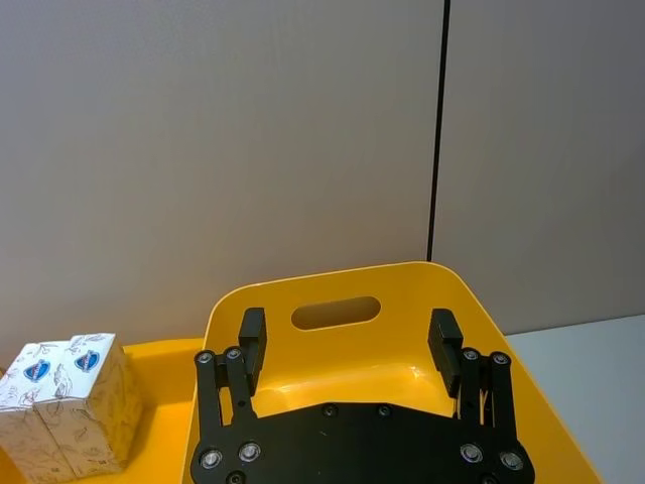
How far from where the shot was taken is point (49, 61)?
0.772 feet

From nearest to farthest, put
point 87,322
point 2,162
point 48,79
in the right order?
1. point 48,79
2. point 2,162
3. point 87,322

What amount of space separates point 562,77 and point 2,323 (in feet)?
1.591

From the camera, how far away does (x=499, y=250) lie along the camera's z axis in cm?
35.7

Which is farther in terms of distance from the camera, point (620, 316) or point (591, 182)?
point (620, 316)

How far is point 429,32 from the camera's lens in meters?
0.250

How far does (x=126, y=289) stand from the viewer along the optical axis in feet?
1.091

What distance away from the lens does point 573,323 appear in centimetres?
42.6

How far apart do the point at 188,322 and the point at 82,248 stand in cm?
10.8

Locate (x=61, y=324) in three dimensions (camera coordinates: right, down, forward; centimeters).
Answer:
(-23.0, 7.2, 34.4)

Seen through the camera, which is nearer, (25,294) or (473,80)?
(473,80)

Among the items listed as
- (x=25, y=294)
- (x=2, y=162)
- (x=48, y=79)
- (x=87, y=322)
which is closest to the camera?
(x=48, y=79)

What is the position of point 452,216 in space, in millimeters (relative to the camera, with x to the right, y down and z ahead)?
(107, -22, 330)

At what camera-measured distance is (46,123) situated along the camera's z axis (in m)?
0.254

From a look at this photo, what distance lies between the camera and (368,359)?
0.386 meters

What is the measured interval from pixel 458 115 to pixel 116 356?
1.047 feet

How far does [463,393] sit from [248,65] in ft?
0.726

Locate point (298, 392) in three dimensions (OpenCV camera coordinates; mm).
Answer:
(-24, 143, 374)

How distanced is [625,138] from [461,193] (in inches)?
5.25

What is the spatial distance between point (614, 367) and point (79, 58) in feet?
1.671

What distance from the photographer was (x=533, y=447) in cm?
23.6

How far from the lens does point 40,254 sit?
30.5cm

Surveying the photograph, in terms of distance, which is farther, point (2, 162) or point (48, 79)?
point (2, 162)
